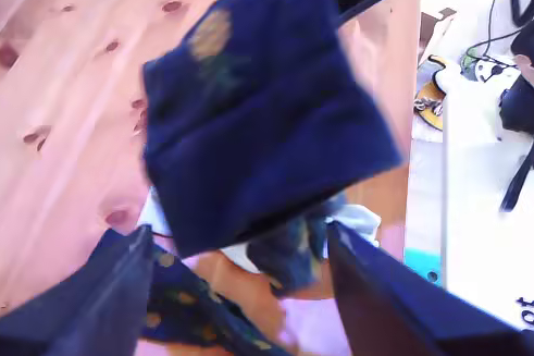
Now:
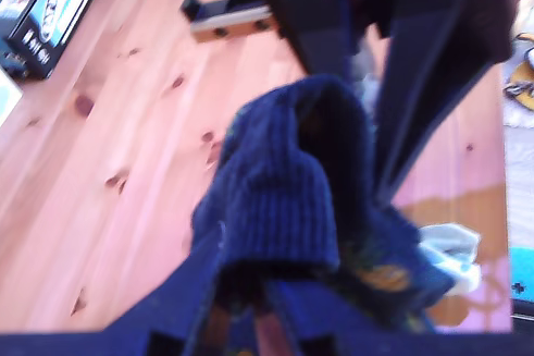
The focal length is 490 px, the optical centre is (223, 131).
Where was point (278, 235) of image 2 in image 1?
moved
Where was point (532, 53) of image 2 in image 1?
[438, 75]
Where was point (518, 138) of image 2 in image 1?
[418, 150]
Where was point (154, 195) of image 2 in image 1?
[75, 156]
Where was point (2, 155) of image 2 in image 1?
out of view
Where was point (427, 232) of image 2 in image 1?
[337, 214]
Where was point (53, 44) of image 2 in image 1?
out of view
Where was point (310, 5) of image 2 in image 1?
moved
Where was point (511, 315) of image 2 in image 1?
hidden
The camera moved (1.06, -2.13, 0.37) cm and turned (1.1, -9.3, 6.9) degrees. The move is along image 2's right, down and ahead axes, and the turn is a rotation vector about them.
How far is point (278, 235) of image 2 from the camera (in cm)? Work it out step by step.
In image 1: it moved, so can't triangulate
Depth by eye ≈ 9.6 cm
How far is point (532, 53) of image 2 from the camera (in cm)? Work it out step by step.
In image 1: (438, 75)
Lens distortion: small
Without the rotation = (438, 75) rotated by (-1.1, 9.3, -6.9) degrees = (531, 47)
Parallax in y = 47 - 53 = -6 px, too small to triangulate
Depth by eye ≈ 137.5 cm
